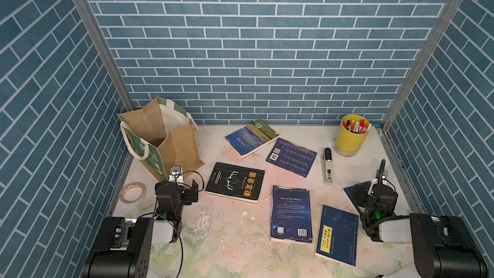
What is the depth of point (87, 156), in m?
0.88
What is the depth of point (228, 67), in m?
1.03
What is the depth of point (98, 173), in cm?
95.0
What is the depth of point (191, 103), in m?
1.18
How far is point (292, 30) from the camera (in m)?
0.92
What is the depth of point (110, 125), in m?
1.03
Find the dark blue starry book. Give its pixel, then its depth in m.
(291, 212), 0.947 m
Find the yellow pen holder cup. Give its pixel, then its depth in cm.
(348, 143), 107.0 cm
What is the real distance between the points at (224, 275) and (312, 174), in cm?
50.3
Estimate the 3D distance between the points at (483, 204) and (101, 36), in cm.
134.3
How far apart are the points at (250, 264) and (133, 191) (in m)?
0.52
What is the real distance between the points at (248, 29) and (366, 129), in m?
0.59
